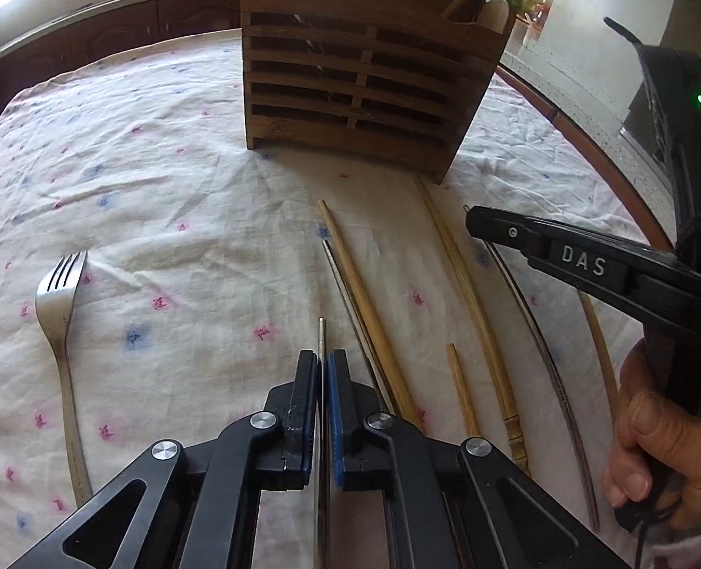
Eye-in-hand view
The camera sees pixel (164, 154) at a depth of 17.7cm.
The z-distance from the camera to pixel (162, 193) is 15.9cm.
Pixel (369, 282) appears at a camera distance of 15.6cm.
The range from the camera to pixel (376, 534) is 9.6cm.
